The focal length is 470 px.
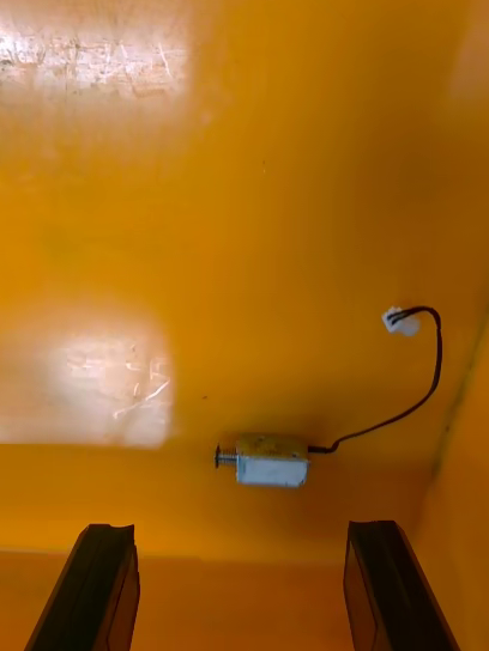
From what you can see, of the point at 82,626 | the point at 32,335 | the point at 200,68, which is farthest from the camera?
the point at 32,335

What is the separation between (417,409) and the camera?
0.464 feet

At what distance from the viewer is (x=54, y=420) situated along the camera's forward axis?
0.143 metres

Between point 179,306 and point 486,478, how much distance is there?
0.096 meters

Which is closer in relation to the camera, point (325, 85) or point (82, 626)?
point (82, 626)

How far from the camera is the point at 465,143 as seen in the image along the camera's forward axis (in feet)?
0.353

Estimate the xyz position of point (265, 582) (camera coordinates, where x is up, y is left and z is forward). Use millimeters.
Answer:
(-91, -7, 168)

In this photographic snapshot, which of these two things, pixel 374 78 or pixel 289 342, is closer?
pixel 374 78

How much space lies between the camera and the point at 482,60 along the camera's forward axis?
10.0cm

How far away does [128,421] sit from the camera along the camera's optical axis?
144 mm

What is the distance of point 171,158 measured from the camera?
4.30 inches

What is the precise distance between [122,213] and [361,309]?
0.066 metres

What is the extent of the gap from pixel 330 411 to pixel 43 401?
0.280 ft

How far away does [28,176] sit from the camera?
0.111 m

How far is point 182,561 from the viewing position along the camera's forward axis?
17.0cm

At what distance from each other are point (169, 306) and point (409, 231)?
0.212 feet

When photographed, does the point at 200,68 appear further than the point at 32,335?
No

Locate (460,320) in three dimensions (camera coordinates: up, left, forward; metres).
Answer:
(0.001, -0.059, 0.128)

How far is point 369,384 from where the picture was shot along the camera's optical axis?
13.7cm

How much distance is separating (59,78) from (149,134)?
22 mm

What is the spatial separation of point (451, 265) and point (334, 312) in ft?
0.106

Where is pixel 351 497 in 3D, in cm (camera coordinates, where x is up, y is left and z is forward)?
(-5.7, -3.6, 15.7)

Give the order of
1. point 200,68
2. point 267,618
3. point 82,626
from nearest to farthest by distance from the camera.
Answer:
1. point 82,626
2. point 200,68
3. point 267,618
